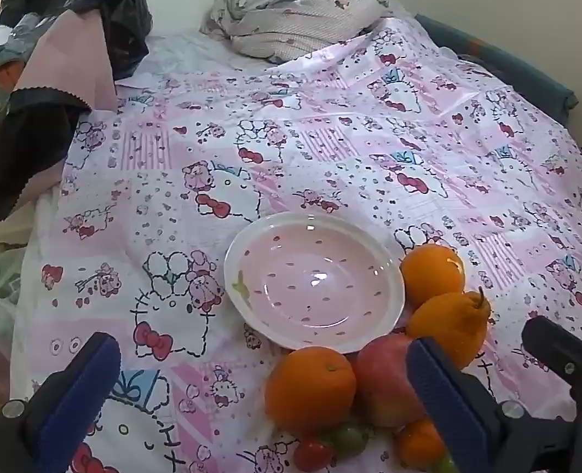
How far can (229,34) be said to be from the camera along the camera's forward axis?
108.3 cm

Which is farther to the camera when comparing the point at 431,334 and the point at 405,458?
the point at 431,334

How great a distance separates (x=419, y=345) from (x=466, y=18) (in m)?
1.63

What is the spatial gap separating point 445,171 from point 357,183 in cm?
19.9

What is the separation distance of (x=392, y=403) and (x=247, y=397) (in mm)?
124

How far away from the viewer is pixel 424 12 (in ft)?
4.41

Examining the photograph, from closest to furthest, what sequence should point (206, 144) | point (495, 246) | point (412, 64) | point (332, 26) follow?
point (495, 246)
point (206, 144)
point (412, 64)
point (332, 26)

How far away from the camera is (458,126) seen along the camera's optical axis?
73.1cm

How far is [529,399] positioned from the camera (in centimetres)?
28.2

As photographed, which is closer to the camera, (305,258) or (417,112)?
(305,258)

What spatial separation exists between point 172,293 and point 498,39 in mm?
1479

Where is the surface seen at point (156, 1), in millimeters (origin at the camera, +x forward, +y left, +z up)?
(1220, 610, 1125)

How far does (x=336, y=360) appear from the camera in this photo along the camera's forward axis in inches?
9.52

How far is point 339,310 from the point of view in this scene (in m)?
0.36

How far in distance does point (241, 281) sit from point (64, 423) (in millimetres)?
292

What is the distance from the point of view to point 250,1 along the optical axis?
1022 millimetres

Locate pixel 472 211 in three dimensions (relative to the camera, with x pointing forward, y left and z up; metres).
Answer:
(0.514, -0.310, 0.043)

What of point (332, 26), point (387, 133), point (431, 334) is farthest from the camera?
point (332, 26)

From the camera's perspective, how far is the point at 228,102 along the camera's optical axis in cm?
68.7

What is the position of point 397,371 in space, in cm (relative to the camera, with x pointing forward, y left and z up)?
(24.5, -8.6, -10.7)

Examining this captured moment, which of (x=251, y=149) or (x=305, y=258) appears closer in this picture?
(x=305, y=258)

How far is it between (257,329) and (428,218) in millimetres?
330

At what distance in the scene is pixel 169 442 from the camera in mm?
222
